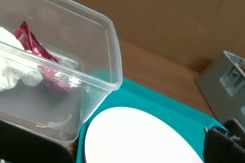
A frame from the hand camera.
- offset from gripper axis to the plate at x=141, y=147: 7.2 centimetres right / 19.6 centimetres down
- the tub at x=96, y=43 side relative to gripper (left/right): Right
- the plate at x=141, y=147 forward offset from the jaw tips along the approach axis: 17.2 centimetres
